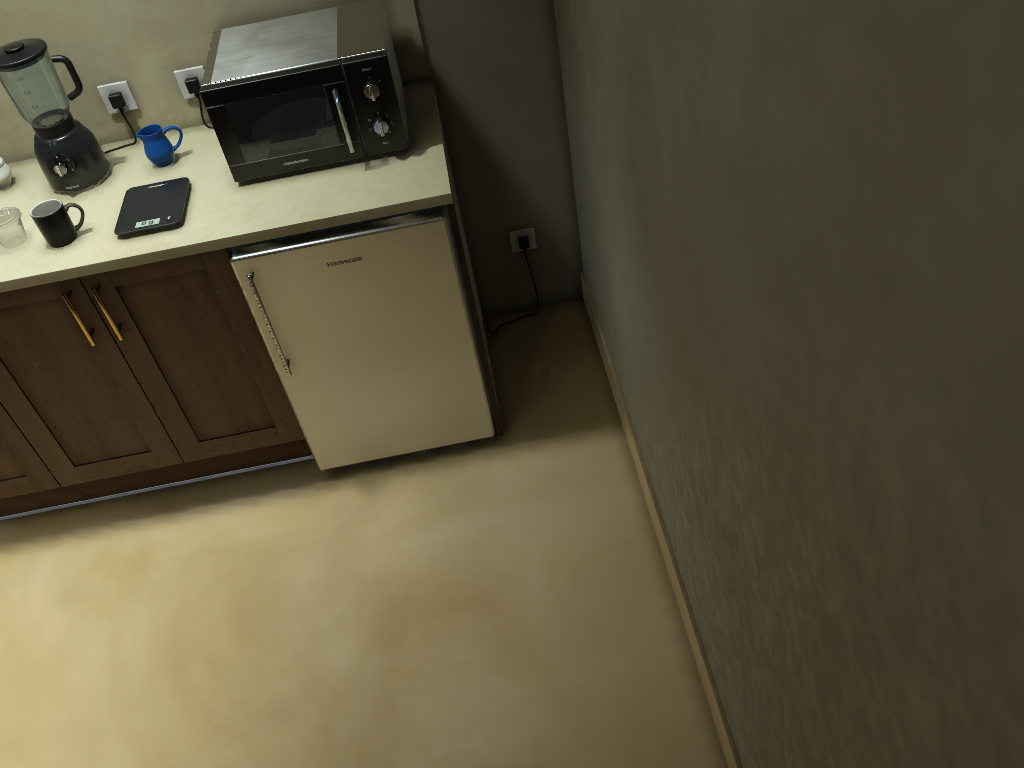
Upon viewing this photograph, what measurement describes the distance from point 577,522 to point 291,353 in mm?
916

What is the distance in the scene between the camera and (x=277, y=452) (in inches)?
117.74

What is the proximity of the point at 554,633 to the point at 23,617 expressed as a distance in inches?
59.98

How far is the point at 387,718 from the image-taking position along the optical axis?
2.356 metres

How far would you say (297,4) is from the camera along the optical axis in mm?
2578

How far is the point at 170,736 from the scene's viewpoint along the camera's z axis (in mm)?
2403

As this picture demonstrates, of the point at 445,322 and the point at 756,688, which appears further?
the point at 445,322

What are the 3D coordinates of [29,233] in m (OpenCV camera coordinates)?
(-1.239, -0.386, 2.471)

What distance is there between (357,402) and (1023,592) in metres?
2.229

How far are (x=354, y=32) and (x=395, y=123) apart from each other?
25.0 cm

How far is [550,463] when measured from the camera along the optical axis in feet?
9.424

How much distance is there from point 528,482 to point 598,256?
692mm

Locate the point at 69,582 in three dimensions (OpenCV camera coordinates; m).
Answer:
(-1.290, 0.579, 2.805)

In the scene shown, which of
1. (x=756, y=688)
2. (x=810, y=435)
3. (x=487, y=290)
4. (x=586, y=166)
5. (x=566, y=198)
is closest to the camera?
(x=810, y=435)

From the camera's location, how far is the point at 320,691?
7.987ft

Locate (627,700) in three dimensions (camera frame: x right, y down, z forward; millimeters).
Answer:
(276, 757, 2301)

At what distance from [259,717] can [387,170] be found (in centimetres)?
141.2

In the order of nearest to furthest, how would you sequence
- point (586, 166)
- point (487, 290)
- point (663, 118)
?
1. point (663, 118)
2. point (586, 166)
3. point (487, 290)

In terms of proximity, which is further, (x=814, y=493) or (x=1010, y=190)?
(x=814, y=493)

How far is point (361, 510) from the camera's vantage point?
2.845m

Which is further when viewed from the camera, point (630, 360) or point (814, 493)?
point (630, 360)

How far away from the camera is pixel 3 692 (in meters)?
2.566

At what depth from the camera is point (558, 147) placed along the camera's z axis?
9.794 feet
